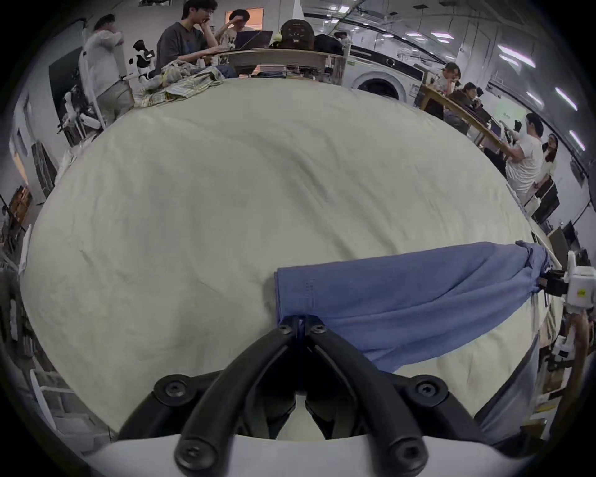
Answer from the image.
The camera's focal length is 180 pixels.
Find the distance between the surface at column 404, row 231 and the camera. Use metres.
0.161 m
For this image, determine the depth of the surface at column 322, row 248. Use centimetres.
14.2 cm
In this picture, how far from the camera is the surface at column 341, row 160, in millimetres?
212 mm
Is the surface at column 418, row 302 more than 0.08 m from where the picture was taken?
Yes
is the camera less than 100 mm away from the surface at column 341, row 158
No
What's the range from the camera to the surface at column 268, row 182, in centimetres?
17.5 cm
